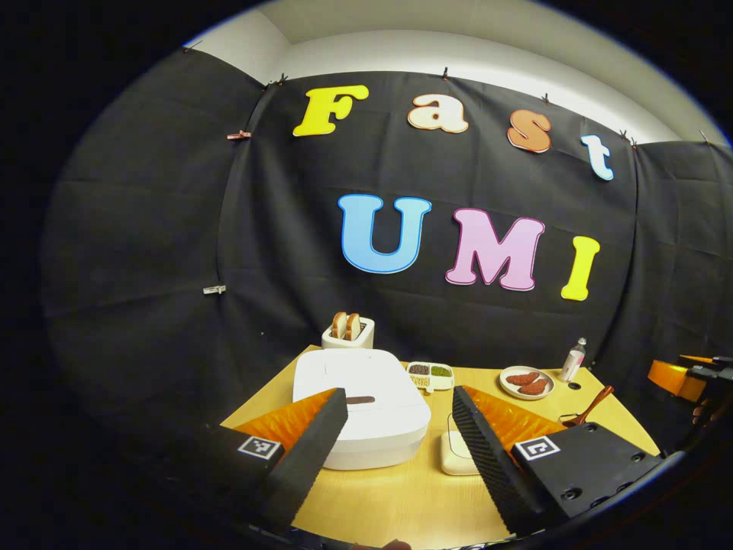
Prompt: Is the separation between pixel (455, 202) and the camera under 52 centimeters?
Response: No

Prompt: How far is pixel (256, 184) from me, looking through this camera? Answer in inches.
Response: From the viewpoint of this photo, pixel (256, 184) is 34.9 inches away.

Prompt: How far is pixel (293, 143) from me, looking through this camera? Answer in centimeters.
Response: Looking through the camera, pixel (293, 143) is about 85.3 centimeters away.

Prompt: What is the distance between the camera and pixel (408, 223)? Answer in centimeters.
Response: Relative to the camera, pixel (408, 223) sits at a depth of 82.9 centimeters.

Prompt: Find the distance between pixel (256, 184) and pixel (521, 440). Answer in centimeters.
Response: A straight line from pixel (256, 184) to pixel (521, 440) would be 110.0 centimeters long.

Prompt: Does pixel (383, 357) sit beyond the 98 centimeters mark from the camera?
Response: No

